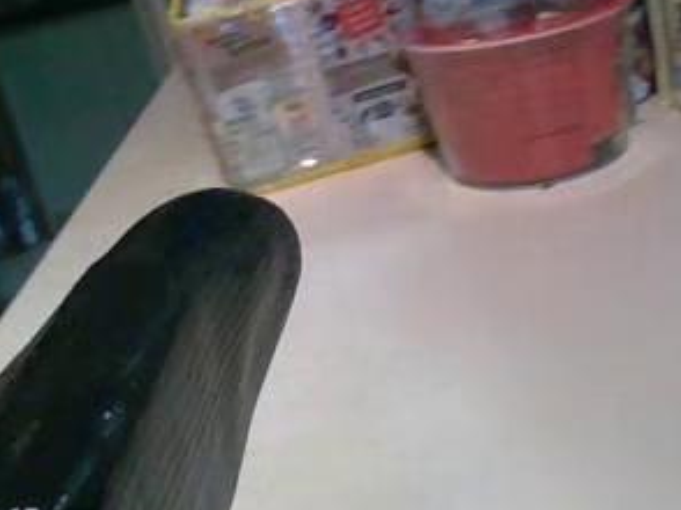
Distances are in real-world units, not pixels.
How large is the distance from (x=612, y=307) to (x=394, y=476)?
112 mm

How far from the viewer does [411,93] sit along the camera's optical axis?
1.864ft

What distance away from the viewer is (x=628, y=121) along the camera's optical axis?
1.619 ft

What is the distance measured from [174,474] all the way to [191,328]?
1.1 centimetres

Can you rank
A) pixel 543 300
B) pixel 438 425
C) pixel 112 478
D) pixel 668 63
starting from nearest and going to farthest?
pixel 112 478 < pixel 438 425 < pixel 543 300 < pixel 668 63

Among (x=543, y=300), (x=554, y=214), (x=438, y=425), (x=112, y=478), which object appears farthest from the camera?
(x=554, y=214)

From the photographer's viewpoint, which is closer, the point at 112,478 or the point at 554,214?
the point at 112,478

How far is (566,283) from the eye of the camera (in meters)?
0.382

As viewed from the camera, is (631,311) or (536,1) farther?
(536,1)

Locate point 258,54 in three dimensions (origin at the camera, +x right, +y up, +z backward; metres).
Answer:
(-0.047, 0.117, -0.550)

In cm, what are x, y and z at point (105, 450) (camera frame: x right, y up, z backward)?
(-1.5, -1.2, -6.5)

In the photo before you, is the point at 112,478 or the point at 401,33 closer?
the point at 112,478

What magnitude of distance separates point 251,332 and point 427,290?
1.050 ft

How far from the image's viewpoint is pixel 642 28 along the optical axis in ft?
1.784

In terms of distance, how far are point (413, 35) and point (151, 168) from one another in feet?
0.853

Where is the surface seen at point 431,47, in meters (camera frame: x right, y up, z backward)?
(0.046, 0.105, -0.469)

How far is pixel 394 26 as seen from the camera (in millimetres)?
552

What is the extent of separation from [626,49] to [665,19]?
62mm

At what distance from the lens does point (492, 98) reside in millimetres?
464

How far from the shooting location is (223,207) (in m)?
0.094

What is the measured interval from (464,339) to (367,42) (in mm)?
250

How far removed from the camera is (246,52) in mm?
550

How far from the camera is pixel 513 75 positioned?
45.3cm
